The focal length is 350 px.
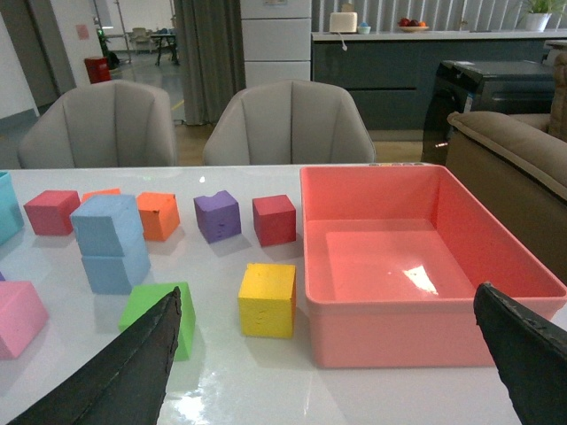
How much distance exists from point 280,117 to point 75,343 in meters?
0.84

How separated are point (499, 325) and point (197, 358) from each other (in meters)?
0.37

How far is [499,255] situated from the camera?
16.91 inches

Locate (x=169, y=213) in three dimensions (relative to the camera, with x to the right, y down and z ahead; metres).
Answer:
(-0.196, -0.005, 0.606)

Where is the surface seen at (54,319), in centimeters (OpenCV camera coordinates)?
(-29.6, 13.3, 45.1)

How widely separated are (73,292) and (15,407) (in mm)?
169

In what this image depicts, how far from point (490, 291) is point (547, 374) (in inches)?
0.89

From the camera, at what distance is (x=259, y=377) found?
1.231 feet

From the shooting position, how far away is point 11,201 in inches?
24.34

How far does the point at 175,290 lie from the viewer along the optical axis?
0.12 m

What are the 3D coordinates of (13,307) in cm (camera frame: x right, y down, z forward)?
(-30.0, 10.1, 38.8)

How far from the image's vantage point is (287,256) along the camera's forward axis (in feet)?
1.84

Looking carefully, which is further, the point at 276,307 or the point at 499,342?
the point at 276,307

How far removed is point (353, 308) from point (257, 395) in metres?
0.14

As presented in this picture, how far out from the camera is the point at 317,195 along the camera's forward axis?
2.056 ft

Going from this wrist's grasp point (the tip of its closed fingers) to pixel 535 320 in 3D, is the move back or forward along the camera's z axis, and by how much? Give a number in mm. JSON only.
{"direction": "back", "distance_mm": 20}

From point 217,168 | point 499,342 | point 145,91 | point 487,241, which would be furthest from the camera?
point 145,91

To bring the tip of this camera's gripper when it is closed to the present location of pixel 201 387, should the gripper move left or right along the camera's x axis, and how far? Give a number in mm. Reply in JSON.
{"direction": "left", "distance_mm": 94}

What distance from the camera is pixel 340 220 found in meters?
0.65

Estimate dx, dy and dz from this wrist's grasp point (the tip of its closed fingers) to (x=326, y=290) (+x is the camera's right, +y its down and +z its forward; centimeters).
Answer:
(5.1, 8.0, 38.8)

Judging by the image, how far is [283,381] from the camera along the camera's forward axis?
0.37 meters

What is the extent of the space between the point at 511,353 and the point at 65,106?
1.24m

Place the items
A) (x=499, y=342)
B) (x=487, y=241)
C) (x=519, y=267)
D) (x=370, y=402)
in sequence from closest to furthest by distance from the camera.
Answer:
(x=499, y=342) < (x=370, y=402) < (x=519, y=267) < (x=487, y=241)

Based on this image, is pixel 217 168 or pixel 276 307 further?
pixel 217 168

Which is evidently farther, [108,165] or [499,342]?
[108,165]

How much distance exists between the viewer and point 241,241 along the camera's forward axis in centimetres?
60.1

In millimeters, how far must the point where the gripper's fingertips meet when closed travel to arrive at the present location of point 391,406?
310
